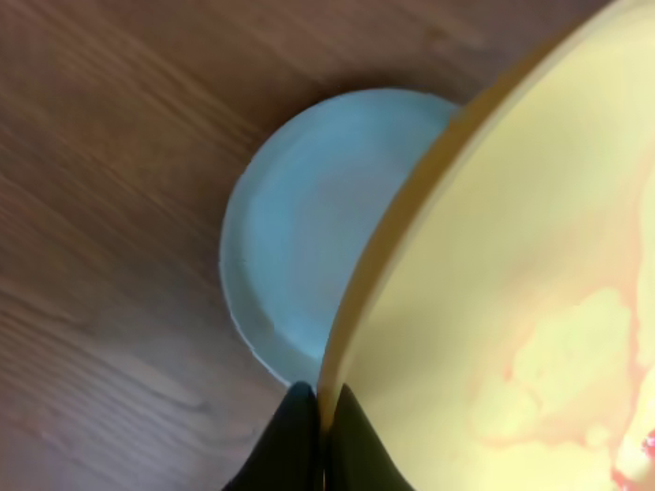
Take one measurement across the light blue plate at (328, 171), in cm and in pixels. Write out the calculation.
Actual size ≈ 16.0 cm
Edges: (246, 341), (376, 90)
Size in pixels = √((376 − 246)² + (341 − 90)²) = 283 px
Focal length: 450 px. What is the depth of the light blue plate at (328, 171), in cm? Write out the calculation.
Distance = focal length × actual size ÷ size in pixels = 450 × 16.0 ÷ 283 = 25.4 cm
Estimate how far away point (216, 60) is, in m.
0.257
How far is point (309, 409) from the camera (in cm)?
7.9
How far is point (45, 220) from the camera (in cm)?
26.4
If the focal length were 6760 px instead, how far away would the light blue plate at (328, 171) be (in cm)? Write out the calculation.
Distance = focal length × actual size ÷ size in pixels = 6760 × 16.0 ÷ 283 = 382.2 cm
